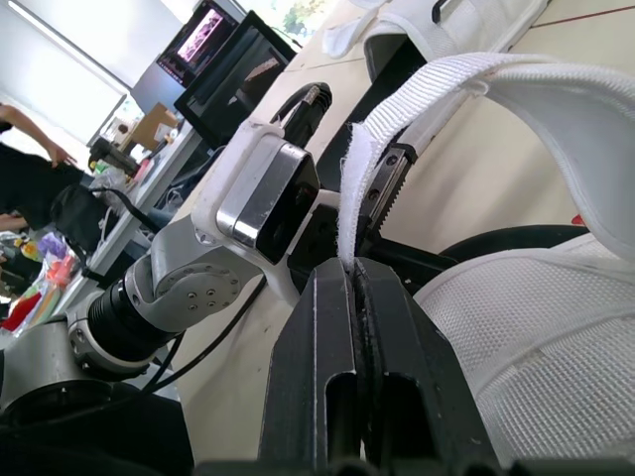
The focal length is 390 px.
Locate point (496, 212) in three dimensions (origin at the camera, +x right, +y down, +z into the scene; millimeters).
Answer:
(89, -15, 195)

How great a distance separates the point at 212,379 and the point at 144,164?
4.590 ft

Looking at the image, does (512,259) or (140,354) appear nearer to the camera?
(512,259)

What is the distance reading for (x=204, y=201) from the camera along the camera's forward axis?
0.442 feet

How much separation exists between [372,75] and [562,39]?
0.469 feet

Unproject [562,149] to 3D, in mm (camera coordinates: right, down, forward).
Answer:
(61, -23, 96)

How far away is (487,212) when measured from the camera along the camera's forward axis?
199mm

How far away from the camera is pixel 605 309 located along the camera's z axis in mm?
89

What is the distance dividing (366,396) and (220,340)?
0.285 metres

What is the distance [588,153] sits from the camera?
0.092 metres

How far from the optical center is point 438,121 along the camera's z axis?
0.863ft

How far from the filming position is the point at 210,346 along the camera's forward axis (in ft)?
1.074

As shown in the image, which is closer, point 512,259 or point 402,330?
point 402,330

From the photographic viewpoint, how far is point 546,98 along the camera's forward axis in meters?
0.086

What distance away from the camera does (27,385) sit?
24.0cm

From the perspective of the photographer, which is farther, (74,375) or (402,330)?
(74,375)

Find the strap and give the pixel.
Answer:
(516, 94)

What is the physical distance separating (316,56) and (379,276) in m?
0.576
